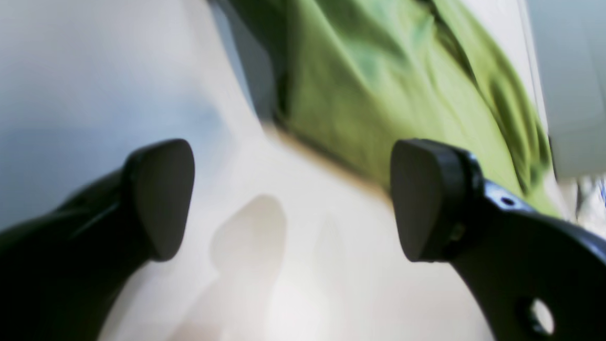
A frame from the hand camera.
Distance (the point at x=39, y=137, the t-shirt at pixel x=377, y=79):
142 millimetres
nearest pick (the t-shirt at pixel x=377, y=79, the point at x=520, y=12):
The t-shirt at pixel x=377, y=79
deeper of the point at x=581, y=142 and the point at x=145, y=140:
The point at x=581, y=142
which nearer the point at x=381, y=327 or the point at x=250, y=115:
The point at x=250, y=115
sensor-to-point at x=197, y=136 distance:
126 millimetres
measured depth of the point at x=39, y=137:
92 millimetres
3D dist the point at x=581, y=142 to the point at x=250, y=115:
730 millimetres
